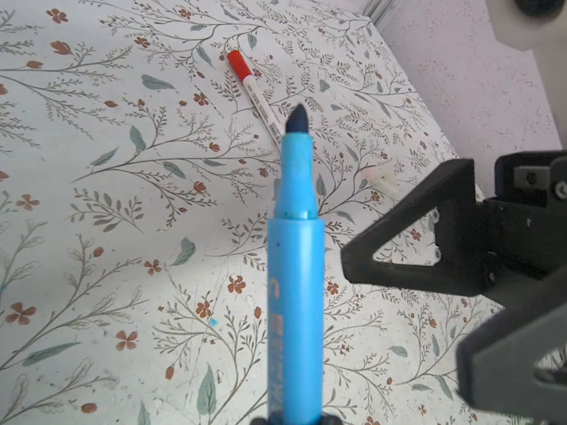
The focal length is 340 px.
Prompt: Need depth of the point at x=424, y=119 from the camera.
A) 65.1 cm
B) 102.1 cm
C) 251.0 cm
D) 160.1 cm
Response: A

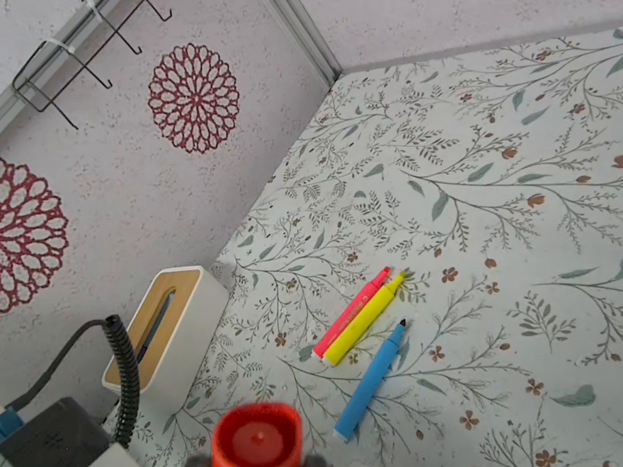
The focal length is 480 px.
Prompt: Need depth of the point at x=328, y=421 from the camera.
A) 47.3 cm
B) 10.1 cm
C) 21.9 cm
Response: A

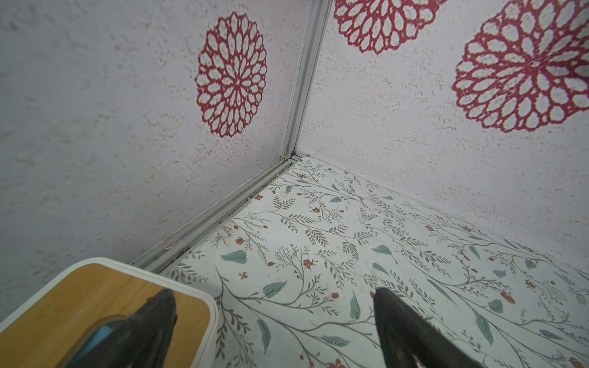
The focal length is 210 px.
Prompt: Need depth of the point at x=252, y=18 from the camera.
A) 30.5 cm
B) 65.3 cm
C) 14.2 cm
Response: A

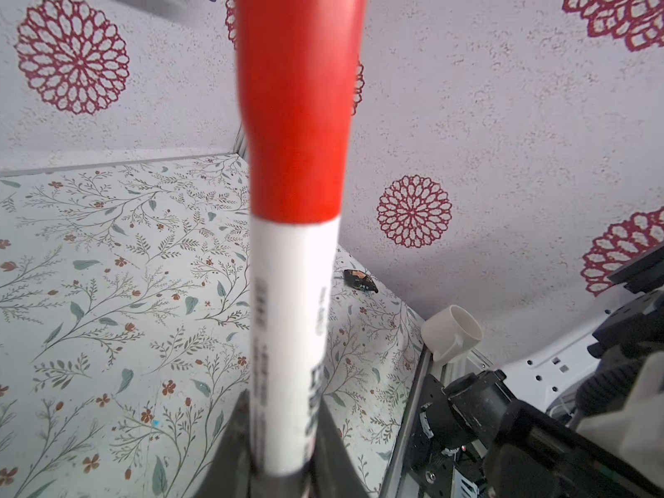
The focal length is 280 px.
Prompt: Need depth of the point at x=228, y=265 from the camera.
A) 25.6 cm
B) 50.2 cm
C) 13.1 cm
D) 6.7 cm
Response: B

